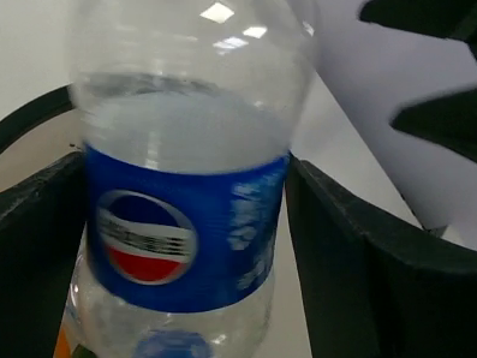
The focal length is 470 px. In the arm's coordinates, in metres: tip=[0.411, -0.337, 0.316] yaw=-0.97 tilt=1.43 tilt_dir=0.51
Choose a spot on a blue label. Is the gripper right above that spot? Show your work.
Blue label: pixel (183, 243)
Where the gripper would land: (186, 167)
Offset right in the picture ≈ -0.006 m
Offset up in the picture ≈ -0.027 m
Picture right, in the arm's axes = (cos(yaw), sin(yaw)) = (cos(-0.97), sin(-0.97)) = (0.565, -0.825)
Picture up, in the arm's axes = (-sin(yaw), cos(yaw)) = (0.825, 0.565)
Move = offset right * picture right + offset up * picture up = -0.006 * (0.565, -0.825) + (-0.027) * (0.825, 0.565) = (-0.026, -0.010) m
Goal = tip + move = (0.411, -0.337) + (-0.026, -0.010) = (0.385, -0.347) m
Distance to move = sqrt((-0.026)^2 + (-0.010)^2) = 0.028 m
Lined up (within 0.02 m)? 0.028 >= 0.02, so no
